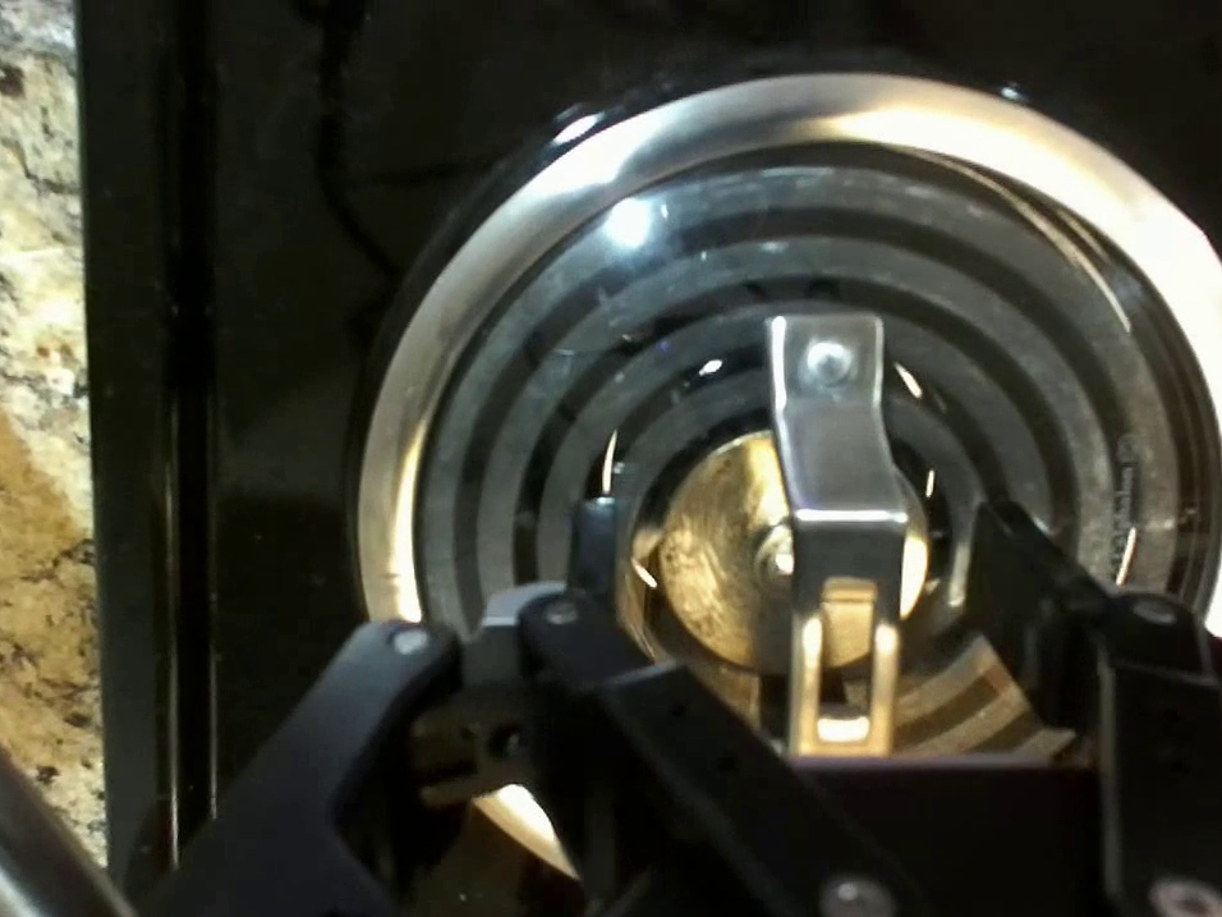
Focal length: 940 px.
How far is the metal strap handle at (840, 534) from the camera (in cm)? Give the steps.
Physical size ≈ 1.8 cm
Endpoints: (792, 537), (909, 531)
Size in the image = √((909 - 792)² + (537 - 531)²) = 117 px
Depth = focal length · physical size / size in the image = 940 · 1.8 / 117 = 14.5 cm
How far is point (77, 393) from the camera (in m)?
0.25
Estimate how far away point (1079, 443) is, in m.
0.18
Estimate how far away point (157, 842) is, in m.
0.22
